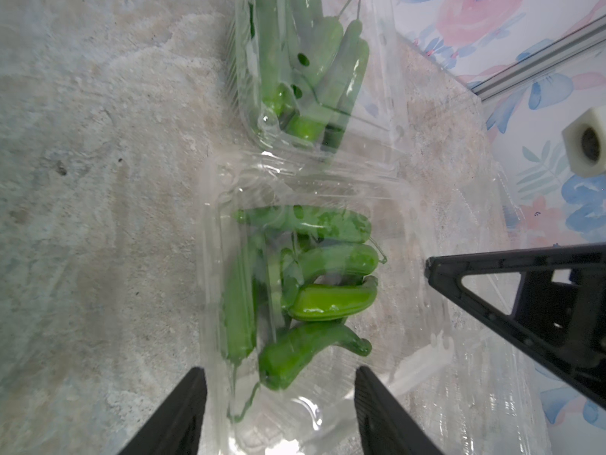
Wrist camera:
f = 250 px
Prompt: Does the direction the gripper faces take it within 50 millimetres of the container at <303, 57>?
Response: No.

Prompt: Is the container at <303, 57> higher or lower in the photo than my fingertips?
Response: The container at <303, 57> is higher in the photo.

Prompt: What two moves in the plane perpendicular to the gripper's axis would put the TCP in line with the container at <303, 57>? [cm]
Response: Move 1 centimetre to the right and 10 centimetres up.

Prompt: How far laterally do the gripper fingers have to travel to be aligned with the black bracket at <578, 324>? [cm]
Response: Right 14 centimetres.

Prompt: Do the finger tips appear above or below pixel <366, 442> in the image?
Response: The finger tips appear above pixel <366, 442> in the image.

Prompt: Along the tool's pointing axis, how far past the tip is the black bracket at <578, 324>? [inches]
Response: 1 inch.

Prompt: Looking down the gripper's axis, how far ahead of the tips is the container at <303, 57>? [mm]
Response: 99 millimetres.

